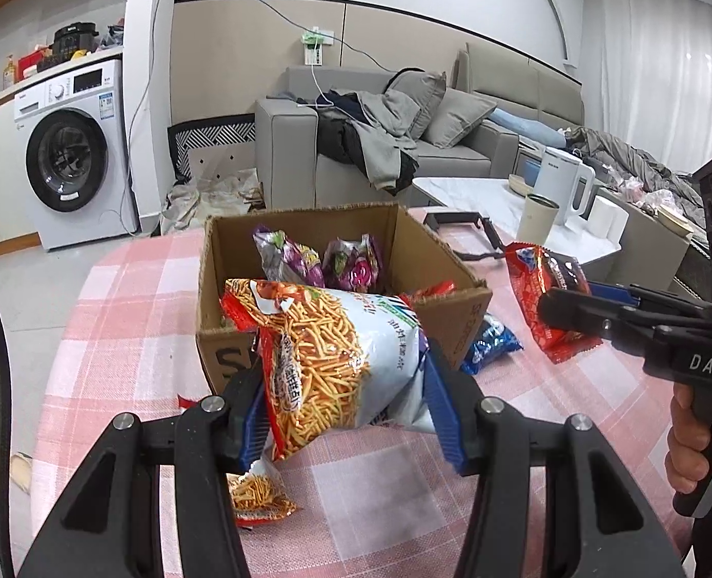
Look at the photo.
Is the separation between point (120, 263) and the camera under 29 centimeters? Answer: Nope.
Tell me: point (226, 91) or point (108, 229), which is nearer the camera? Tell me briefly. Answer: Point (108, 229) is closest.
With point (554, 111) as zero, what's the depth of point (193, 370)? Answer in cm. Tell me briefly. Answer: Approximately -282 centimeters.
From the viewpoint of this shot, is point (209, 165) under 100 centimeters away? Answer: Nope.
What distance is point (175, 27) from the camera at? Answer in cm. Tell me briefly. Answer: I'd estimate 157 centimeters.
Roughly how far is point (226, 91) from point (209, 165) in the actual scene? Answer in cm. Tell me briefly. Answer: Straight line: 66 centimeters.
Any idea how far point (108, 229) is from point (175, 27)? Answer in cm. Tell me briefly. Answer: Estimated: 172 centimeters.
